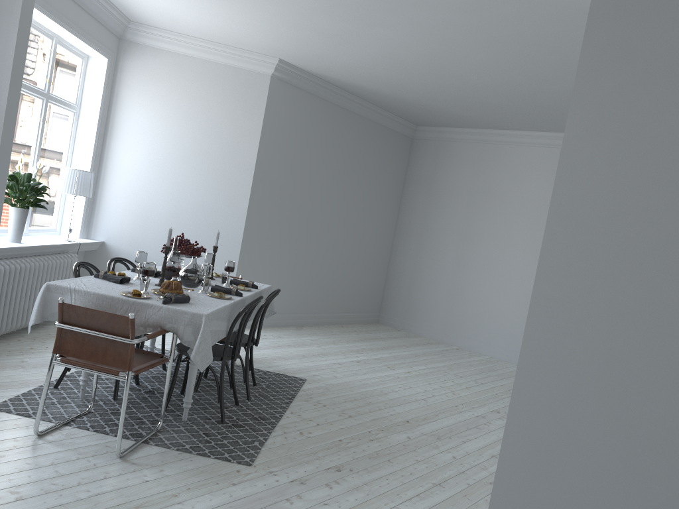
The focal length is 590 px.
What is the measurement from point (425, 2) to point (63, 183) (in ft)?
13.0

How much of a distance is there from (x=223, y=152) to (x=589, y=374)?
6002mm

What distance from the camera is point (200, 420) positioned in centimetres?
411

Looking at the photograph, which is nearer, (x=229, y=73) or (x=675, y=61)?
(x=675, y=61)

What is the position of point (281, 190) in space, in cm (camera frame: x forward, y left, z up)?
(764, 75, 83)

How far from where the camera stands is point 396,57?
614 cm

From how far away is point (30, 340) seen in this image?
17.3ft

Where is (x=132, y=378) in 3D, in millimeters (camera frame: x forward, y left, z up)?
(4729, 1667, -1000)

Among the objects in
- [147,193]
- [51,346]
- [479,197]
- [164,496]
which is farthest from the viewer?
[479,197]

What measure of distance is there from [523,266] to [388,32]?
444 cm

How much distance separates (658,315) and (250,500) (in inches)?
91.3

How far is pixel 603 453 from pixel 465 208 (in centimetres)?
769

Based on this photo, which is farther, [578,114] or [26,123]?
[26,123]

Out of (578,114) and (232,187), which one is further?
(232,187)

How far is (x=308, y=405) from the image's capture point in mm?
4894

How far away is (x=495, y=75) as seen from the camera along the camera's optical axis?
20.2 ft

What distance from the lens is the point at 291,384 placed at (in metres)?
5.37

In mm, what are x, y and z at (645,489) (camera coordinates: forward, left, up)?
(1617, -841, -646)

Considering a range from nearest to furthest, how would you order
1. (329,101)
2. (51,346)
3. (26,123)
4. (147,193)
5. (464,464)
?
1. (464,464)
2. (51,346)
3. (26,123)
4. (147,193)
5. (329,101)

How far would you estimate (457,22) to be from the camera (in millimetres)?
4880

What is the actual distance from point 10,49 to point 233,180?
3.17 m

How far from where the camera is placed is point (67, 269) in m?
5.97

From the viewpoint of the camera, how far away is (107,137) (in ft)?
22.2
